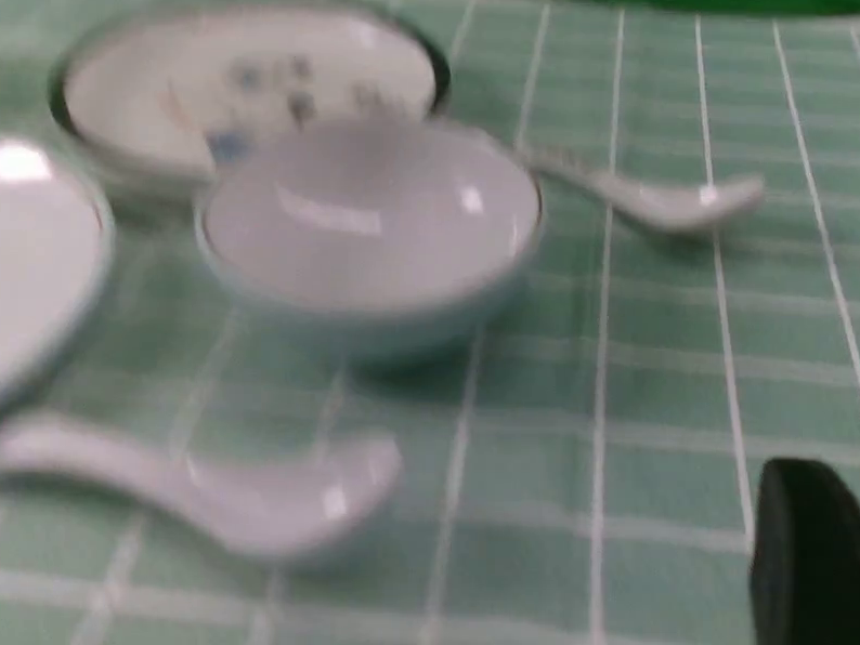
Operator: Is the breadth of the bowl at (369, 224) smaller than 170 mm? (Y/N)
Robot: Y
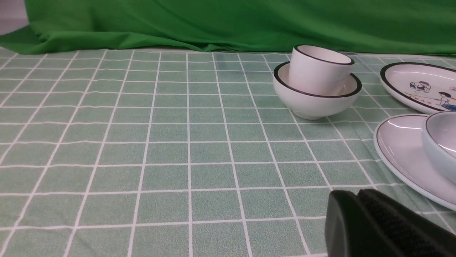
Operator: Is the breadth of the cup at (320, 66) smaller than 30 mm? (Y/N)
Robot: N
